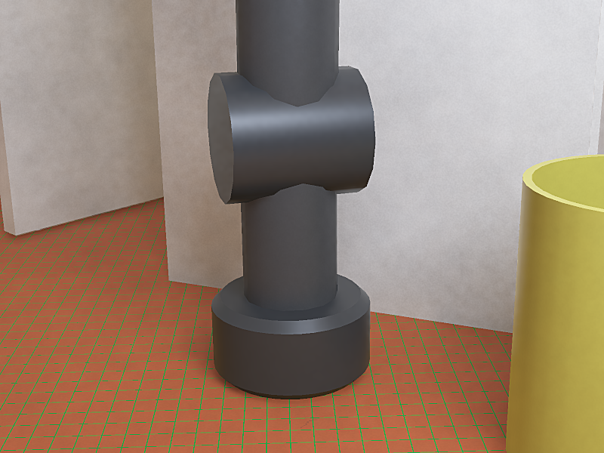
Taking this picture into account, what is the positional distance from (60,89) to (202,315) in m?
0.206

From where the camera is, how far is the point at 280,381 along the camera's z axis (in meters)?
0.365

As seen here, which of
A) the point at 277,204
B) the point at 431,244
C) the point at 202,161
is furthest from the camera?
the point at 202,161

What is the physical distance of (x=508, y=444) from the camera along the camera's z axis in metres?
0.328

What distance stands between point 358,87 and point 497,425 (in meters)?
0.141

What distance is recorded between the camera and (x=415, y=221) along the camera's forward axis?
43.4cm

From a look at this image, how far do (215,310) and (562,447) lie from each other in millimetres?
153

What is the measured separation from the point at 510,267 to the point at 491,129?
66 millimetres

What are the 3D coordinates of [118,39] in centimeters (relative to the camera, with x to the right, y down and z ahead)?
(-12.1, -12.4, 60.0)

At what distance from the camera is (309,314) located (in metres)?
0.367

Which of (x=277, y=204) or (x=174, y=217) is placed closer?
(x=277, y=204)

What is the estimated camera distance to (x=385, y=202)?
438mm

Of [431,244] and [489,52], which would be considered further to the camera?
[431,244]

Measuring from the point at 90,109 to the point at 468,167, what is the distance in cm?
28.4

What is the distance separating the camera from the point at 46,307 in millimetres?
468

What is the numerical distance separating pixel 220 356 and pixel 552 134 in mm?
173

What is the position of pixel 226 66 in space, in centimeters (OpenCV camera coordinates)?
(-3.8, -7.9, 45.1)

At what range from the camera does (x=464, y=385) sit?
1.251 feet

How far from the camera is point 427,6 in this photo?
0.402 m

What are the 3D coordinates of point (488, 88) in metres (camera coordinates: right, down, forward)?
(0.083, -0.061, 0.402)

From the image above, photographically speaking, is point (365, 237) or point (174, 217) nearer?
point (365, 237)

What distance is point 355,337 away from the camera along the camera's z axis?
1.225 ft

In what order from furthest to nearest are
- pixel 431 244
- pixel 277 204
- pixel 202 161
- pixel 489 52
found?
pixel 202 161 > pixel 431 244 > pixel 489 52 > pixel 277 204
